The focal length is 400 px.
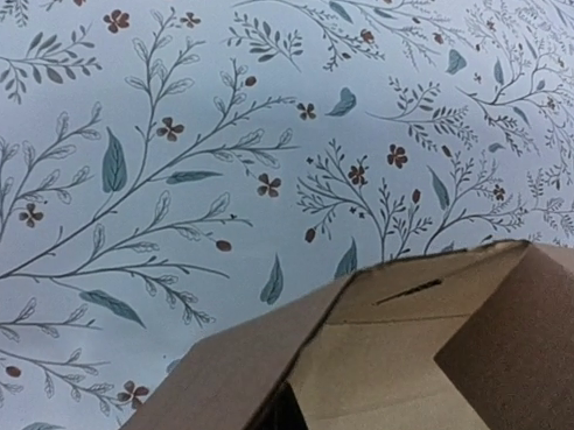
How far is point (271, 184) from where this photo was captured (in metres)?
0.22

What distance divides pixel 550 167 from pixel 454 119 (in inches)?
5.32

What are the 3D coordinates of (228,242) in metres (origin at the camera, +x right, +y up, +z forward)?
(-0.031, -0.015, 0.206)

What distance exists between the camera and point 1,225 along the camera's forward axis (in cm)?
16.4

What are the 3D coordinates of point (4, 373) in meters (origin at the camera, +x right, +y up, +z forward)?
(-0.138, -0.081, 0.152)

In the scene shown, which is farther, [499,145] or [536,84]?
[536,84]

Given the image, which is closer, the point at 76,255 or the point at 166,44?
the point at 76,255

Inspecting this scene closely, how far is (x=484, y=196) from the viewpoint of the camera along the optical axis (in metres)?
0.28

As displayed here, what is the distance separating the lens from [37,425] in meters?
0.15

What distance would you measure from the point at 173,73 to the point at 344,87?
11.1 cm

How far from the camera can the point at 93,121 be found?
19.0 centimetres

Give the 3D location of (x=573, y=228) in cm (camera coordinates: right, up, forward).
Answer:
(28.5, -1.8, 32.6)

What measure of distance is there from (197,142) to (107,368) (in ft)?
0.42

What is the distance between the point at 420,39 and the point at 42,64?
275mm

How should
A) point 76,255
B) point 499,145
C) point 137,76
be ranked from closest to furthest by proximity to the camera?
point 76,255 < point 137,76 < point 499,145

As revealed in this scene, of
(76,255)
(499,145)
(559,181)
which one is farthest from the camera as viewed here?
(559,181)

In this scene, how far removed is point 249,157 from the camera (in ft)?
0.71

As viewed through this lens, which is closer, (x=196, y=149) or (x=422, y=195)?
(x=196, y=149)

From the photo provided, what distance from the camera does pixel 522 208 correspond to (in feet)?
0.97

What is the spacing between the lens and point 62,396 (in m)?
0.16

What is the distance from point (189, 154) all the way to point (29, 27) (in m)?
0.13

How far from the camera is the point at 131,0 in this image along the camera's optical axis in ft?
0.68

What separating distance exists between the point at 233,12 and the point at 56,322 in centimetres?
21.1
